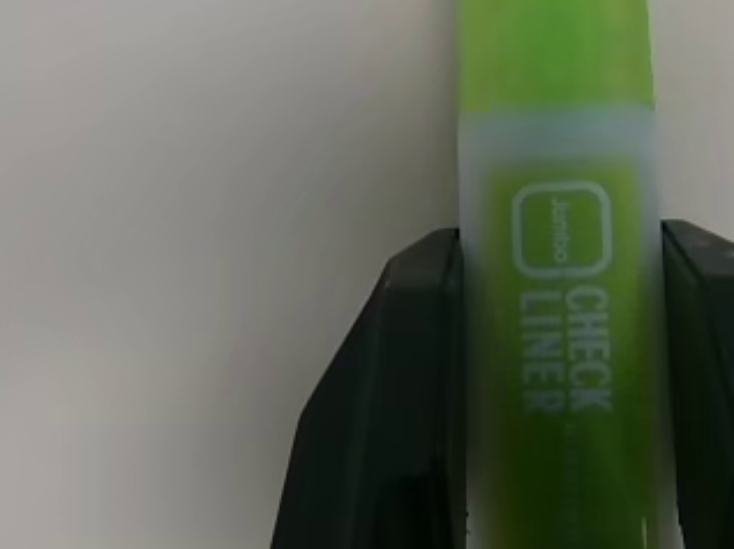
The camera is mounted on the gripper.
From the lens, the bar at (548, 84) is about 0.106 m away.
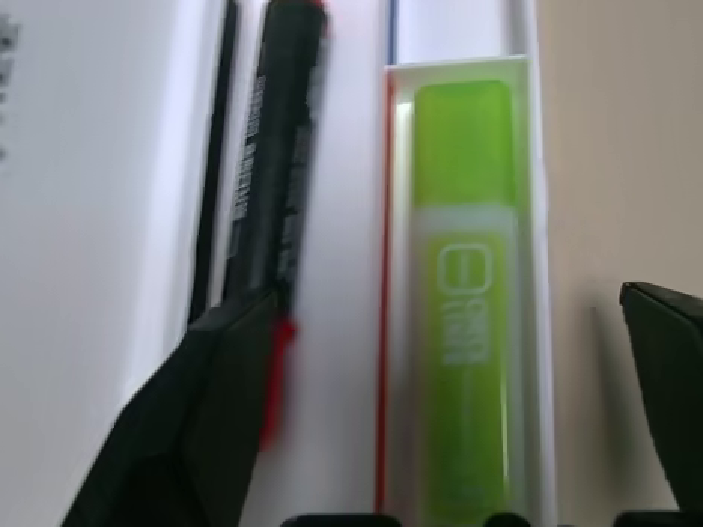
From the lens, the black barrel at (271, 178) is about 0.146 m away.
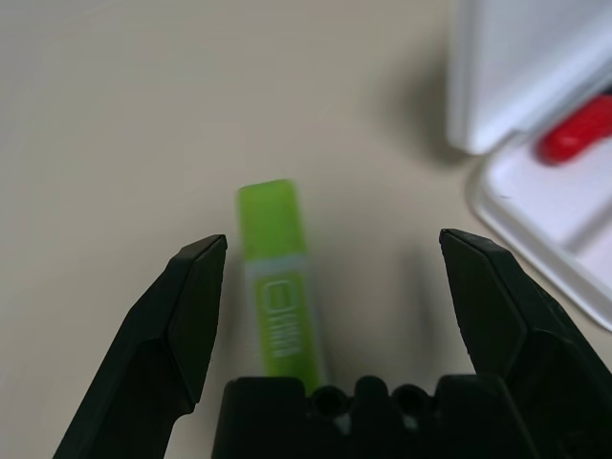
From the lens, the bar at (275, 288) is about 0.133 m away.
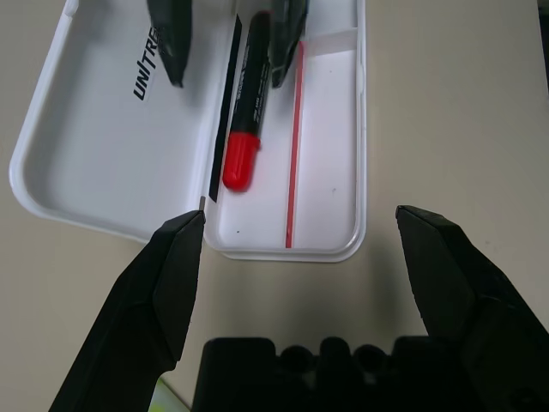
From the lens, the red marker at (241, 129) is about 0.193 m away.
